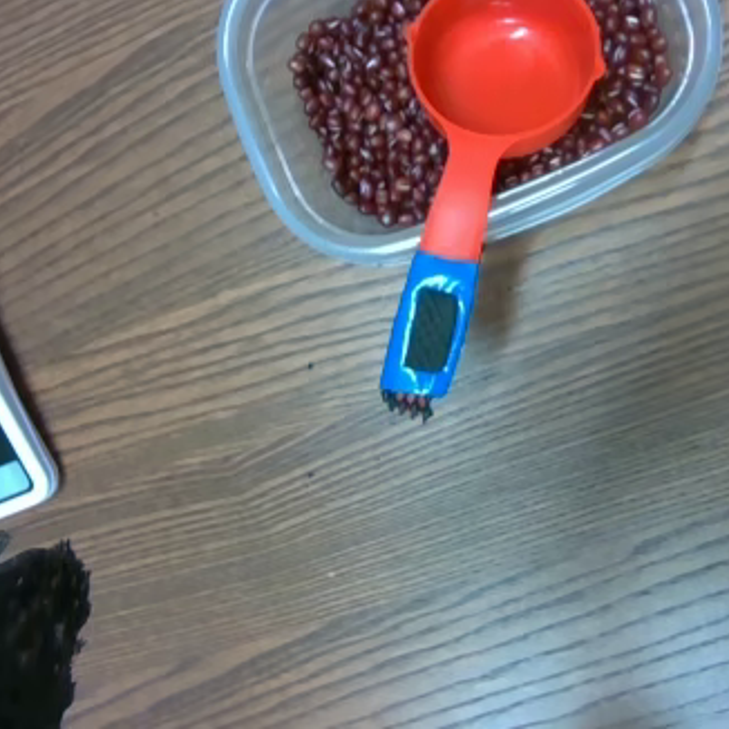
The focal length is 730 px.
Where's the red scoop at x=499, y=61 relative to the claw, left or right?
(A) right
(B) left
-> (A)
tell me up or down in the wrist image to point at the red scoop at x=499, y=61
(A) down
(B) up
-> (B)
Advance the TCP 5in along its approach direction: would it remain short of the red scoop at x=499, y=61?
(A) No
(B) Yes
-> (B)
